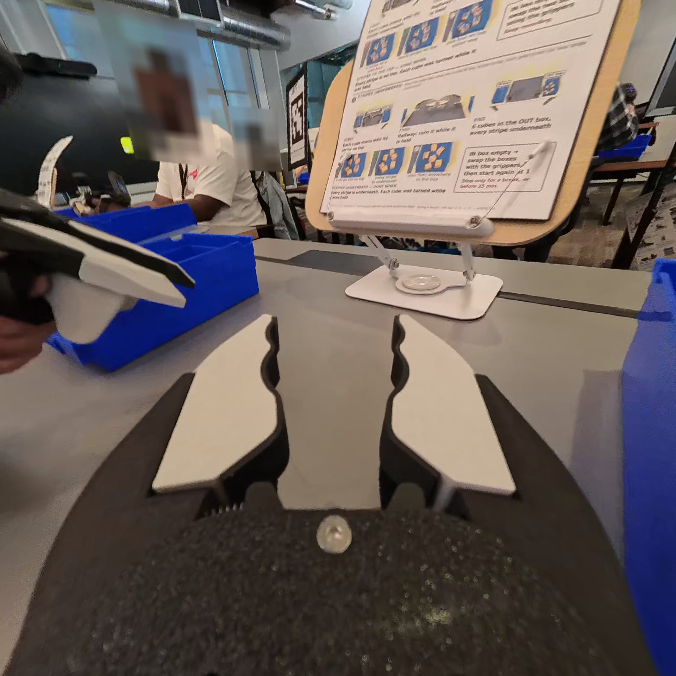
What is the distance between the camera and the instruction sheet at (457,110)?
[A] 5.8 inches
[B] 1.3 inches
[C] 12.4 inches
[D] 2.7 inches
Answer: C
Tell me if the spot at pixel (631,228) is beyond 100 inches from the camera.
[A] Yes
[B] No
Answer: B
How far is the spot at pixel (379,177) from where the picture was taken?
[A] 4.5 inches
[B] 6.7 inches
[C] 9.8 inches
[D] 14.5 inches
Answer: D
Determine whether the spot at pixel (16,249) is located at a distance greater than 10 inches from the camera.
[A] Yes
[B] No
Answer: B
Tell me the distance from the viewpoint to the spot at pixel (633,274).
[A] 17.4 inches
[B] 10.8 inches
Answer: A
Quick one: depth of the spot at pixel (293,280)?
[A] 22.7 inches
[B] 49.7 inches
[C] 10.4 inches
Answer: A
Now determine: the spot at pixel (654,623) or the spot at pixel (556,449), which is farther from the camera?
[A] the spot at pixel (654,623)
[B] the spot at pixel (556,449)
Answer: B
